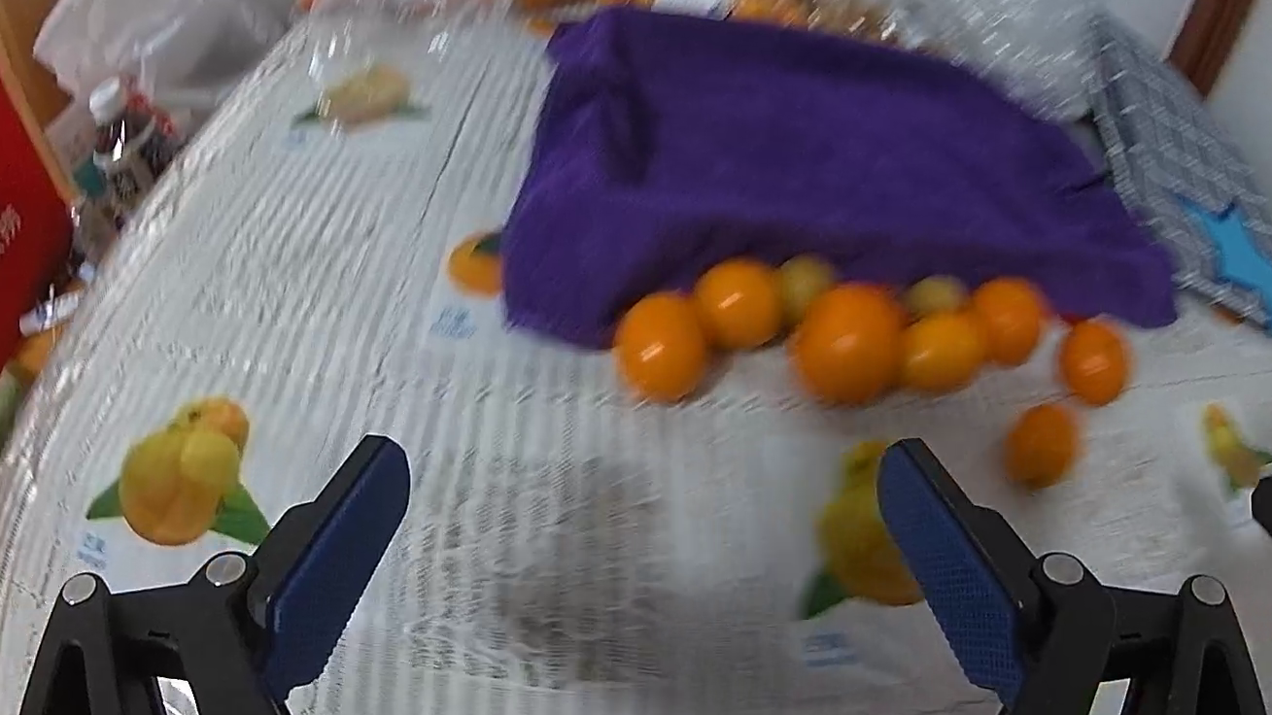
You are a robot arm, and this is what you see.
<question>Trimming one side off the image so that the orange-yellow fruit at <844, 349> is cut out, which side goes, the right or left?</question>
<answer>right</answer>
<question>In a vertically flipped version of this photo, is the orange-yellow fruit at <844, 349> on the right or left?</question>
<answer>right</answer>
